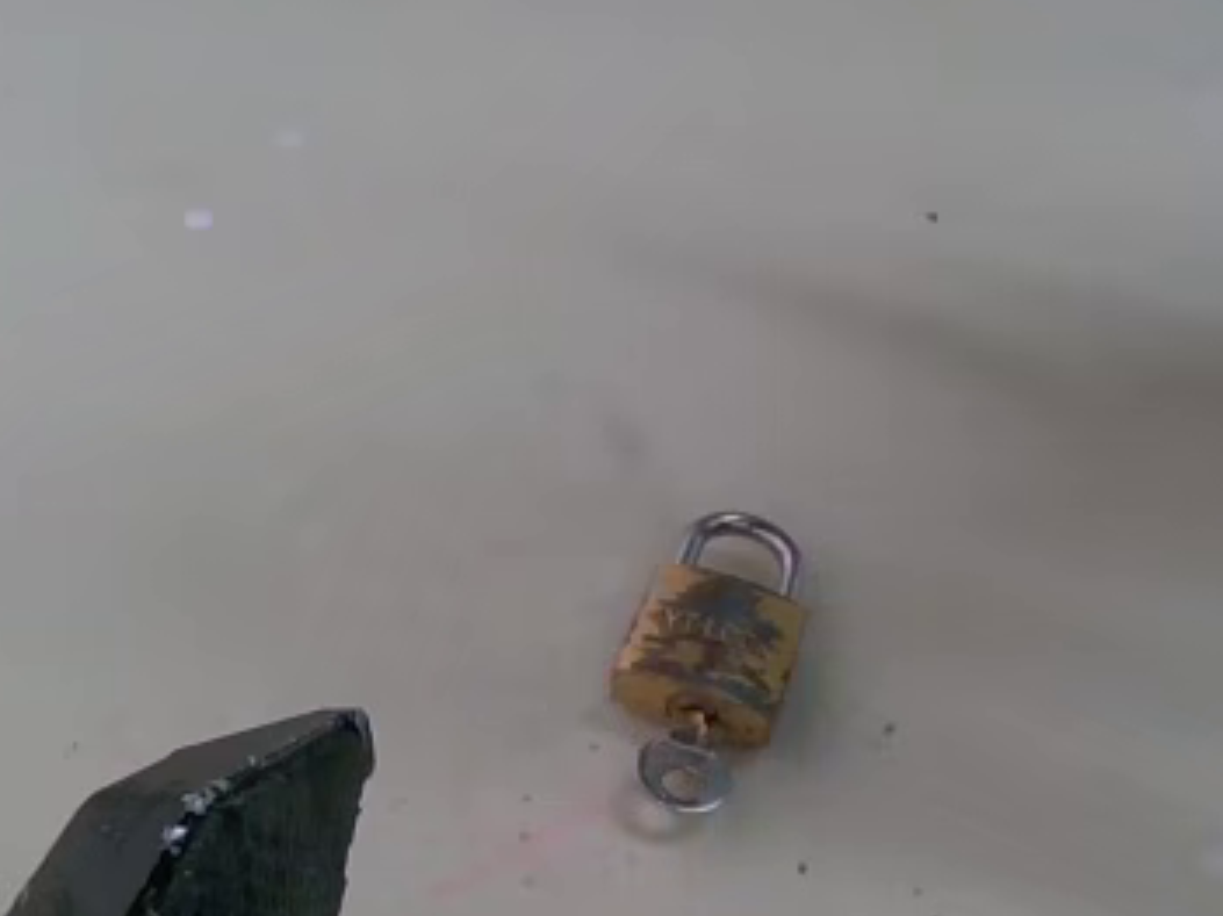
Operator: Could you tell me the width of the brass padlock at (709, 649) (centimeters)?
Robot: 2.2
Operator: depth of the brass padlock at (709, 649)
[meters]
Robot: 0.187
